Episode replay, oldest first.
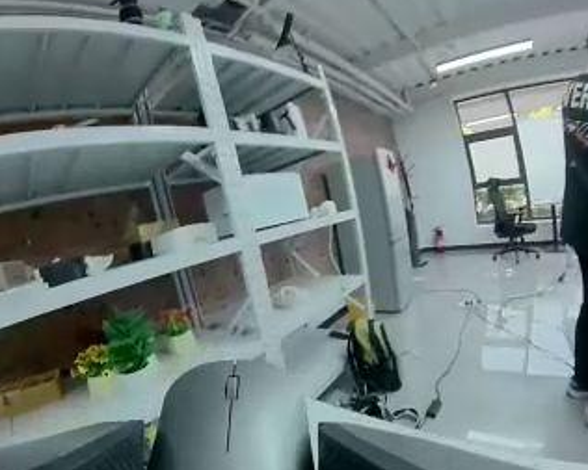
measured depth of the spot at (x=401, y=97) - 469 centimetres
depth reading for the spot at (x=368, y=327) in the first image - 155 centimetres
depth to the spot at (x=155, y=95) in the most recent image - 132 centimetres
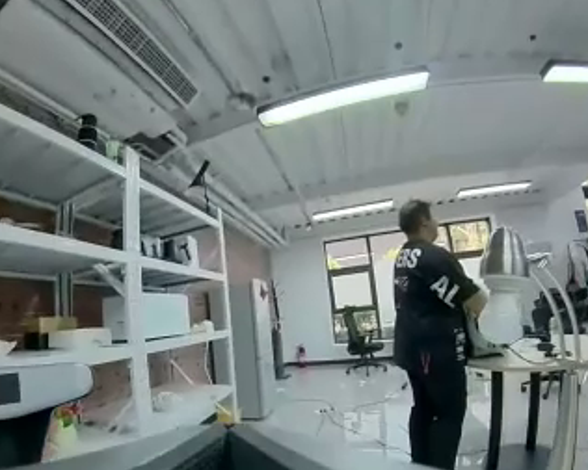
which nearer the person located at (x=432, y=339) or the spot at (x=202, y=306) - the person located at (x=432, y=339)
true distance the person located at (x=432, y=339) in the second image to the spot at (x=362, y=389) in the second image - 253 centimetres
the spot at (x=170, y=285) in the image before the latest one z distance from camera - 143 centimetres
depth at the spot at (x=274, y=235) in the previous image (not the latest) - 122 centimetres
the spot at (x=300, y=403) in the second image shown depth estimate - 299 centimetres
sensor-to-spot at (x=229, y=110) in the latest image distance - 245 centimetres
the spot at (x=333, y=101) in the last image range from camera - 199 centimetres
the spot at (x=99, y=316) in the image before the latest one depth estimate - 110 centimetres
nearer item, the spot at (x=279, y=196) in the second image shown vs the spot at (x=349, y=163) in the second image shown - the spot at (x=349, y=163) in the second image shown
